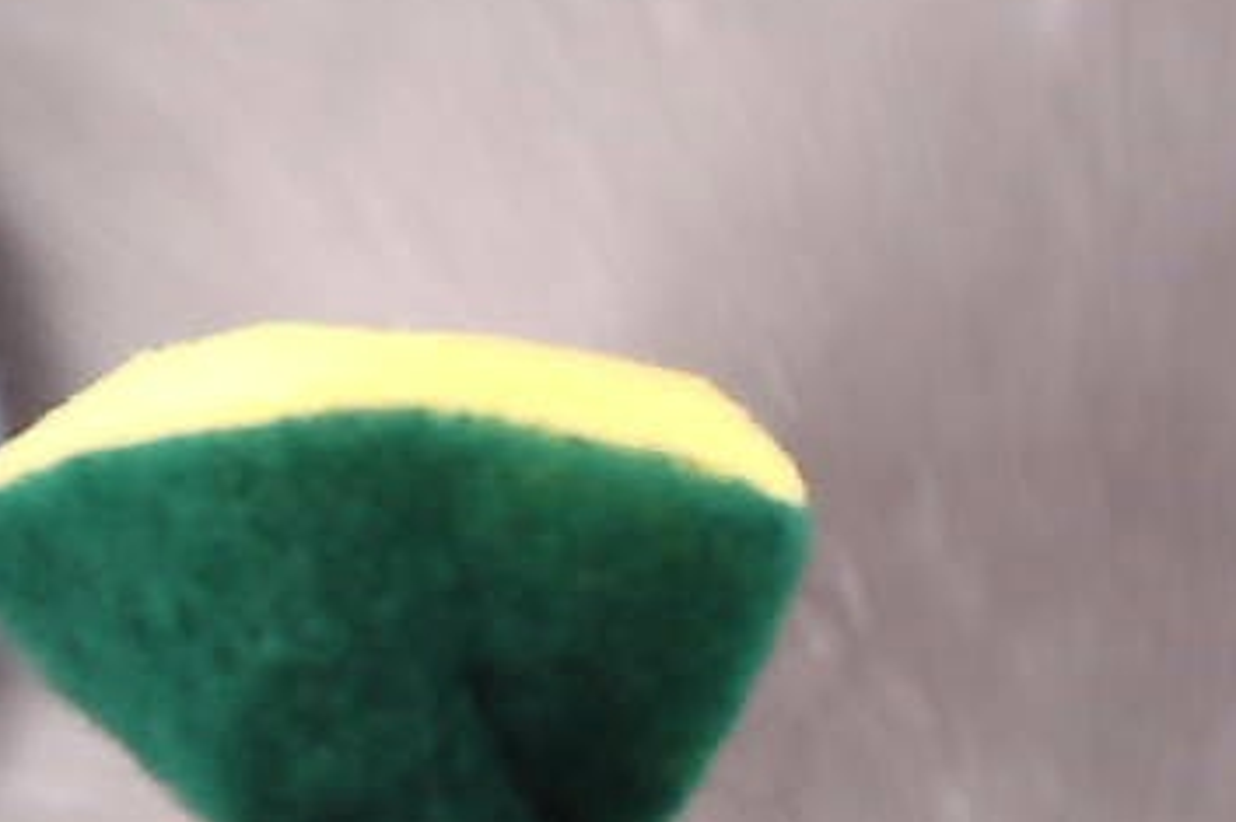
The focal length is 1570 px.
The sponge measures 0.046 metres across.
